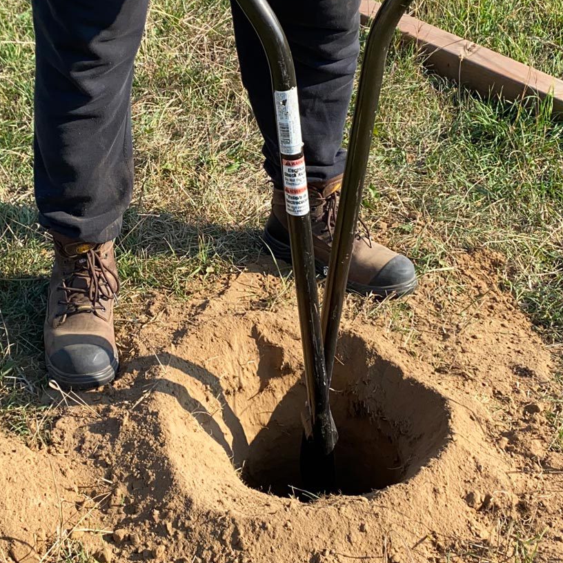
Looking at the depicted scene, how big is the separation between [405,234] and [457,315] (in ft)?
1.34

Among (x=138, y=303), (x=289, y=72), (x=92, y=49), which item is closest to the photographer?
(x=289, y=72)

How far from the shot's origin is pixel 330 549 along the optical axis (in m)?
2.06

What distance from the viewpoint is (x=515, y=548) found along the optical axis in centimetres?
213

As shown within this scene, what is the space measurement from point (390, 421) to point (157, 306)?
736 millimetres

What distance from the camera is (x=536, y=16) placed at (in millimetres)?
3965

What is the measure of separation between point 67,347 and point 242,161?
1.13 meters

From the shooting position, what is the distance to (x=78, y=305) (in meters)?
2.64

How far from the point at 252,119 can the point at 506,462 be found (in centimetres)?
174

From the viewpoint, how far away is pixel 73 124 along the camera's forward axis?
7.83ft

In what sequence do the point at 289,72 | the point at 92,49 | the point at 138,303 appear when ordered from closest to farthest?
the point at 289,72
the point at 92,49
the point at 138,303

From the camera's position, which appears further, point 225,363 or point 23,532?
point 225,363

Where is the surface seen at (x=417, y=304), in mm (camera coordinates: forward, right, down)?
(2841, 392, 66)

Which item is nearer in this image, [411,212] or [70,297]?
[70,297]

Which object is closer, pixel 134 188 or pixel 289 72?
pixel 289 72

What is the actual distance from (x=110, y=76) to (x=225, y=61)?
1.52 metres

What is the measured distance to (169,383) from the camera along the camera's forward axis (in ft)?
7.98

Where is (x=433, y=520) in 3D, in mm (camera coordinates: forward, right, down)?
(2130, 326, 510)

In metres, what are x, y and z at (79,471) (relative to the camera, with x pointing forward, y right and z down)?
(2.30, -0.46, 0.43)

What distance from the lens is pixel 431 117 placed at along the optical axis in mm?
3536

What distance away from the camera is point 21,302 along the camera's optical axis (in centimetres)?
287

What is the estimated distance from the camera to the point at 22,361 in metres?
2.69

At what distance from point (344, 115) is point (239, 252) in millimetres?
558
